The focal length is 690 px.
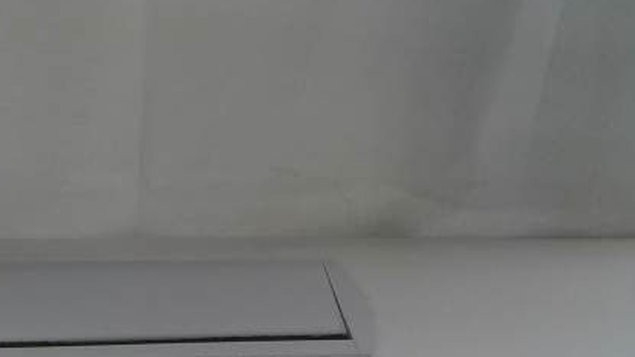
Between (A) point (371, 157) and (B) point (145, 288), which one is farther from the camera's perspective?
(A) point (371, 157)

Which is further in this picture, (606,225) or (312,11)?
(606,225)

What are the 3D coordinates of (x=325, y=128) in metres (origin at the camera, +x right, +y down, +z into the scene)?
(0.006, -0.041, 0.569)

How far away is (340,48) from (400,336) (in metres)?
0.218

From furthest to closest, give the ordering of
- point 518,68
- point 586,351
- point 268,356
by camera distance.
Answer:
1. point 518,68
2. point 586,351
3. point 268,356

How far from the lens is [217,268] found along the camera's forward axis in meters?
0.540

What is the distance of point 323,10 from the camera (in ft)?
1.712

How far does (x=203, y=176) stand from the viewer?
56.6 centimetres

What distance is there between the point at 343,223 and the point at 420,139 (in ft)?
0.326

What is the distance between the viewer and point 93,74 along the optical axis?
1.676 ft

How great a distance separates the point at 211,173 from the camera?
566mm

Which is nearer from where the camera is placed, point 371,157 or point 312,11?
point 312,11

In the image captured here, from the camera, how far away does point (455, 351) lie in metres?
0.474

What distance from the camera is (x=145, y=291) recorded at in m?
0.501

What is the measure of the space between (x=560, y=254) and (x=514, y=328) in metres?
0.133

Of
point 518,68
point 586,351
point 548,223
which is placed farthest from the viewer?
point 548,223

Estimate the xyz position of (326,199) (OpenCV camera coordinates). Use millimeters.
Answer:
(8, 18, 600)

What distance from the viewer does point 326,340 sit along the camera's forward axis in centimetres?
46.8

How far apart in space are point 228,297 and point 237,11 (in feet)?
0.690

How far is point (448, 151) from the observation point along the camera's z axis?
0.600m

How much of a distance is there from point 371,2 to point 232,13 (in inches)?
4.15

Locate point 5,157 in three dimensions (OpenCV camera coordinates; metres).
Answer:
(-0.245, -0.016, 0.532)

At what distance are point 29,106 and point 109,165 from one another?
0.076 metres
